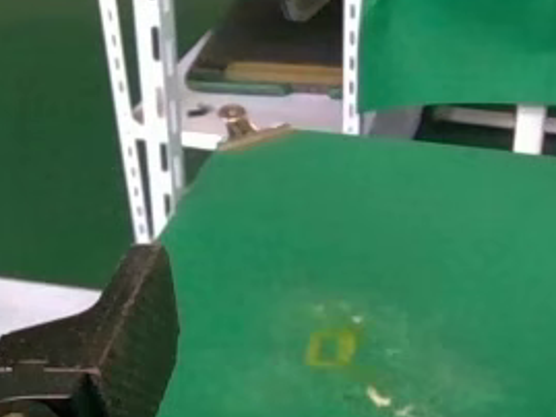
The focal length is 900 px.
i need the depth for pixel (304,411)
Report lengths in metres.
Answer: Approx. 0.557 metres
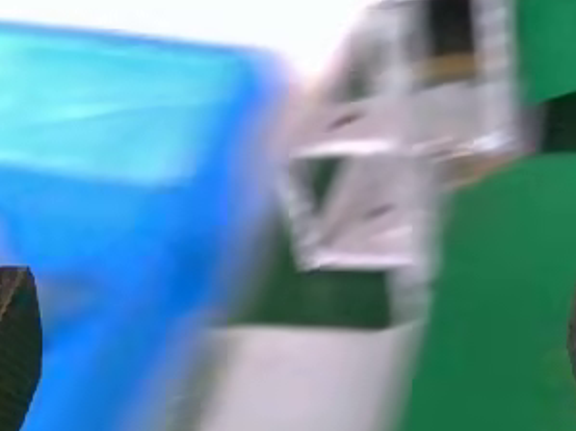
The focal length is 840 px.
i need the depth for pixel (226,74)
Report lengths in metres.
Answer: Approx. 0.366 metres
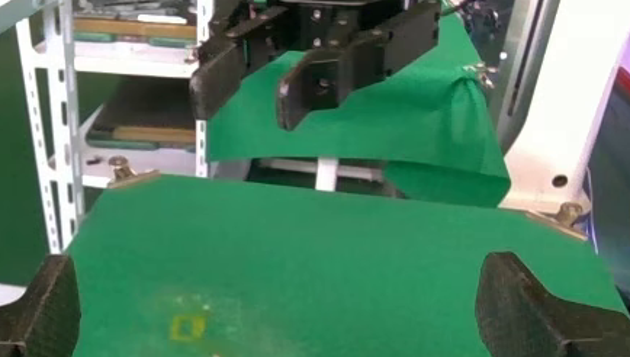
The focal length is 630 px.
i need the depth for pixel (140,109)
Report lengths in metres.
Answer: Approx. 2.216 metres
